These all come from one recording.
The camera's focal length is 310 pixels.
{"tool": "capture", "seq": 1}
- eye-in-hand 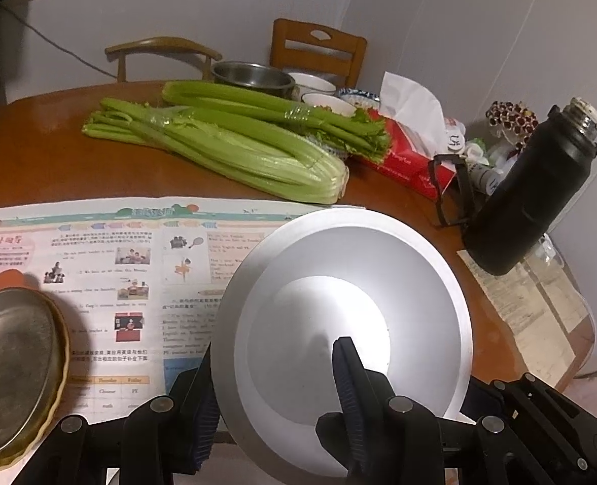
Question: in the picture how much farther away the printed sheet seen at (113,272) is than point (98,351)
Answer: 5.2 cm

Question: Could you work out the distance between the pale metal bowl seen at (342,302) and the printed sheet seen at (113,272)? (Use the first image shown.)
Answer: 21.4 cm

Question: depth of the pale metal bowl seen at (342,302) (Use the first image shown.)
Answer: 15.1 cm

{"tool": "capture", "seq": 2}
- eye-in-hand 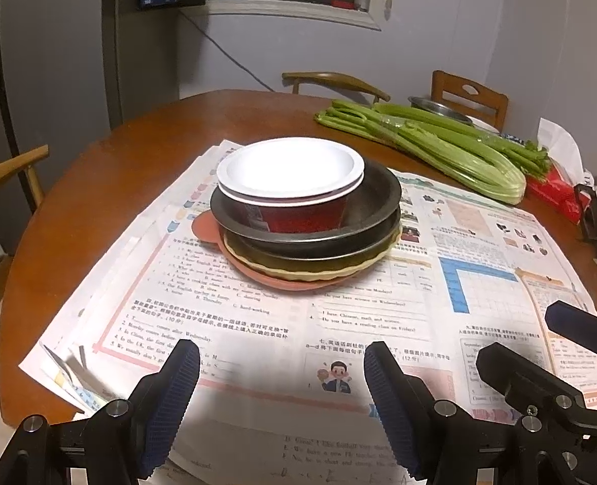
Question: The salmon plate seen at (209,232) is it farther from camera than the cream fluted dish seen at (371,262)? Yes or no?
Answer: yes

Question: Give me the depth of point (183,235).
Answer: 27.7 cm

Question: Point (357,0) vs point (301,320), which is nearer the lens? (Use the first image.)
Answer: point (301,320)

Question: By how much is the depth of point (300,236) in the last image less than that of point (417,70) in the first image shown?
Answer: 75.2 cm

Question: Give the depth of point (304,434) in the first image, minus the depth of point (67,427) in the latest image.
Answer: 5.7 cm

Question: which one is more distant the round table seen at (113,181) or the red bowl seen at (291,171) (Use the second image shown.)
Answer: the round table

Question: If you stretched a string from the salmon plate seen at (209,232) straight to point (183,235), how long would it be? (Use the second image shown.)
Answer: 4.9 cm

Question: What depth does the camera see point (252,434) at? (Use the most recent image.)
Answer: 15.3 cm

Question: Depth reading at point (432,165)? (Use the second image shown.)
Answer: 49.0 cm

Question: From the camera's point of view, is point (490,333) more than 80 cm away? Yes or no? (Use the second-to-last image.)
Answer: no

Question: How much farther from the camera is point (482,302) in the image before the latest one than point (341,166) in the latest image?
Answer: 13.2 cm

